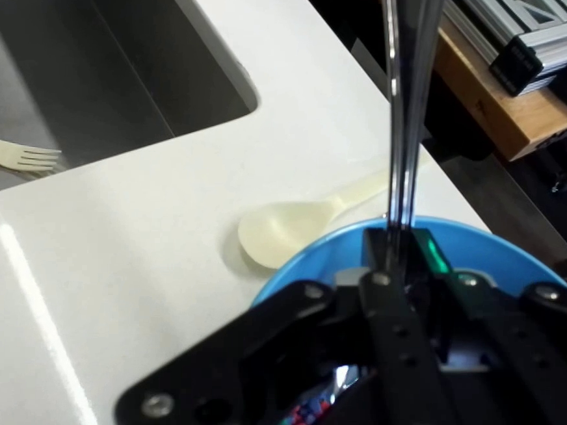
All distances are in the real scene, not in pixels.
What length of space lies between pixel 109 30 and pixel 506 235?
1.34 metres

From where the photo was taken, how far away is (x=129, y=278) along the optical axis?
0.733 feet

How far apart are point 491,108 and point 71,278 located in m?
0.36

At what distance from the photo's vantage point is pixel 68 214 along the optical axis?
231 mm

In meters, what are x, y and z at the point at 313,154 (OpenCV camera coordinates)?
(0.018, -0.035, 0.287)

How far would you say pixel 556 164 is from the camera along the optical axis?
1624mm

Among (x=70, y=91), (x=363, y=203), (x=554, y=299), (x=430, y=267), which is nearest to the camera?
(x=554, y=299)

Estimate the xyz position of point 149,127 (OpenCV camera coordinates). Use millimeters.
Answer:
(-129, -82, 469)

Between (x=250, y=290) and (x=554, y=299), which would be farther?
(x=250, y=290)

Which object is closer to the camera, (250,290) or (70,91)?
(250,290)

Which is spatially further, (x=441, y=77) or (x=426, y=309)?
(x=441, y=77)

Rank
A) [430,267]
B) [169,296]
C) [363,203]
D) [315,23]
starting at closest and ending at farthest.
[430,267] → [169,296] → [363,203] → [315,23]

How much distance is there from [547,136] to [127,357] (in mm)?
386

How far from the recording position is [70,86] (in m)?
0.47

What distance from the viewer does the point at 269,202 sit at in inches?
10.34

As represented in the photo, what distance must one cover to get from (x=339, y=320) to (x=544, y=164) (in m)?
1.78

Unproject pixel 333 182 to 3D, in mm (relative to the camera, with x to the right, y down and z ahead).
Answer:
(30, -17, 280)

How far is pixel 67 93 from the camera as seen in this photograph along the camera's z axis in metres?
0.46

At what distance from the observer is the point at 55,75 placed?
468 millimetres

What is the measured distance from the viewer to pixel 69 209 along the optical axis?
0.761 ft

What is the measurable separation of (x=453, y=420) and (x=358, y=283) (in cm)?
5.7

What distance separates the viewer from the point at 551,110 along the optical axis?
1.394 feet

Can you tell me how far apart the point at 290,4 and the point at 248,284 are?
0.733ft
